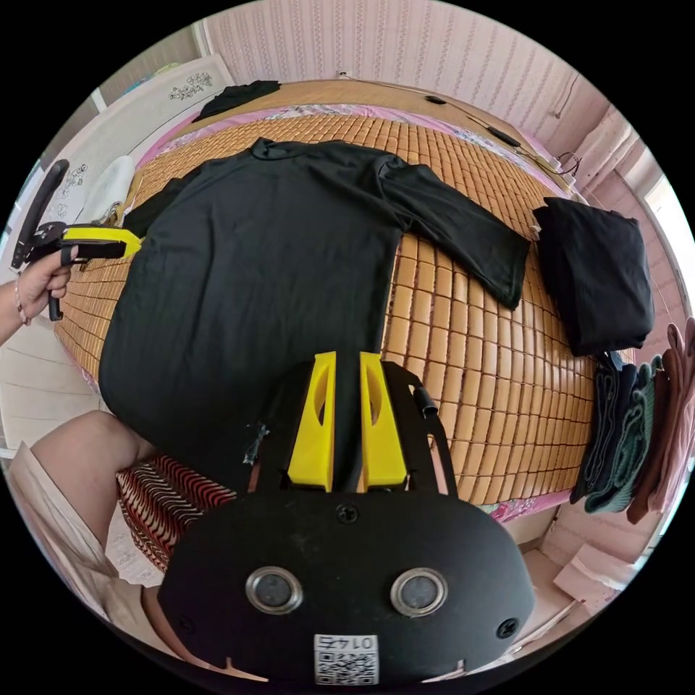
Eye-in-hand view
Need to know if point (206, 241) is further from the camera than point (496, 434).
Yes.
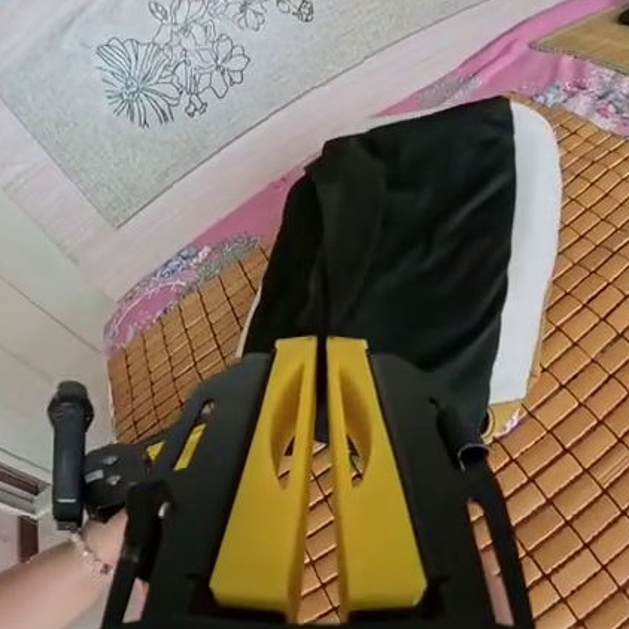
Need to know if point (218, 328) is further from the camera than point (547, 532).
Yes.
